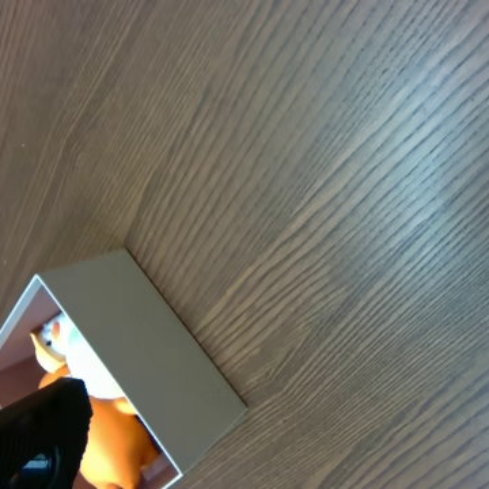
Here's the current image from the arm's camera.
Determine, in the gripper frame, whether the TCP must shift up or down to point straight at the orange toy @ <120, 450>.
down
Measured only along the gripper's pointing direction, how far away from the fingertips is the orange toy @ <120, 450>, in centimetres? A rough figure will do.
22 centimetres
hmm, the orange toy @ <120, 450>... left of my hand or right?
left
